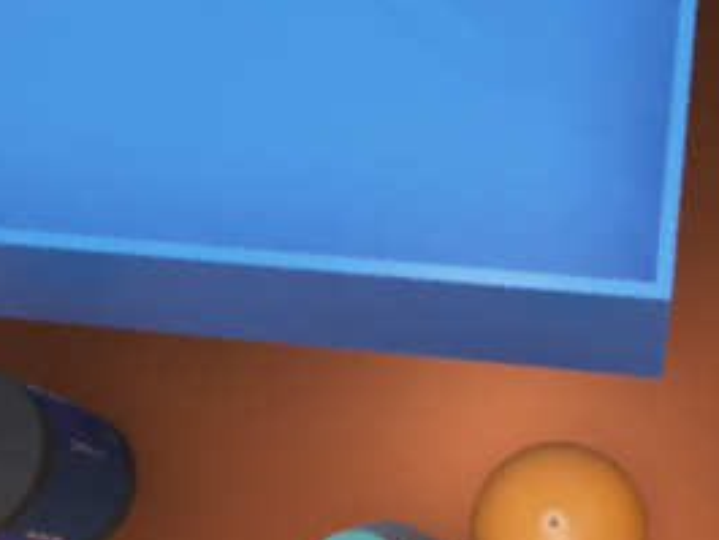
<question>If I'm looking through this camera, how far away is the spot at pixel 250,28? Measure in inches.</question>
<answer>23.1 inches.</answer>
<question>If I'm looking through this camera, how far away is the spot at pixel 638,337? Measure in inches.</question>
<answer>17.5 inches.</answer>
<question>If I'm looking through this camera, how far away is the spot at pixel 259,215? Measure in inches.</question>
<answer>22.0 inches.</answer>
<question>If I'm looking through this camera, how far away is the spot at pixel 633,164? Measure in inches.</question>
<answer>20.9 inches.</answer>
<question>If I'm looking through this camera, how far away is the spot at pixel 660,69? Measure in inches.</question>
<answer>21.2 inches.</answer>
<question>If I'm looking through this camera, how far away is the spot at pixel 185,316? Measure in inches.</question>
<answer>20.4 inches.</answer>
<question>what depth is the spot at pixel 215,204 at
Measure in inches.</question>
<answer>22.2 inches.</answer>
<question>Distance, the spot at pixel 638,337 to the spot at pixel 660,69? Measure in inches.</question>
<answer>5.8 inches.</answer>
